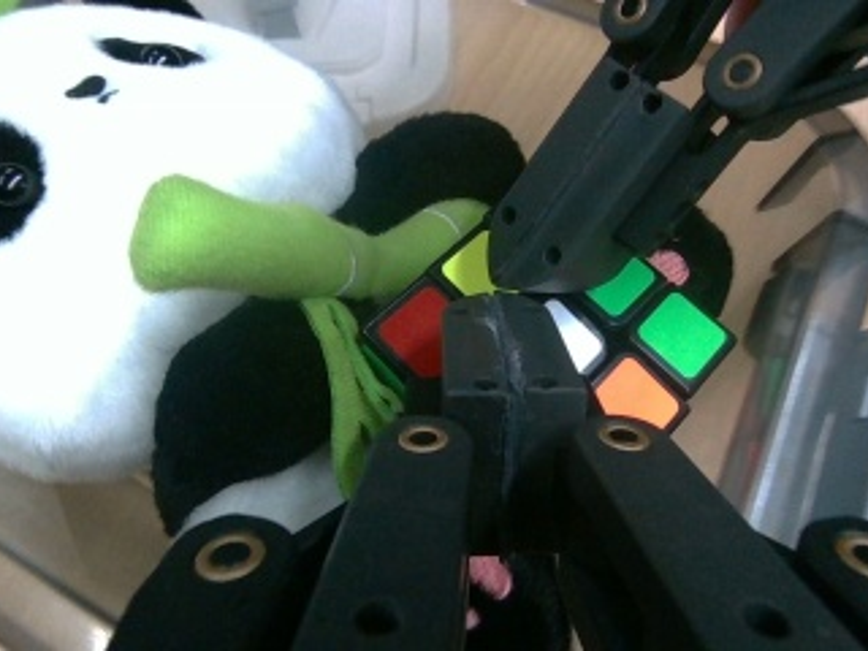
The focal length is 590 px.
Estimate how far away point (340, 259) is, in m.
0.101
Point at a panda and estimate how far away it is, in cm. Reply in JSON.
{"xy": [63, 245], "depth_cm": 11.7}
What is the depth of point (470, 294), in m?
0.100
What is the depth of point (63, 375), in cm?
11.8
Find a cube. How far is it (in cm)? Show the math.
Position in the image: (646, 332)
Edge pixels: (652, 313), (711, 364)
Size in the image = √((711 − 652)² + (364 − 313)²) = 78 px
Actual size ≈ 1.3 cm
Depth = focal length × actual size / size in the image = 590 × 1.3 / 78 = 9.8 cm
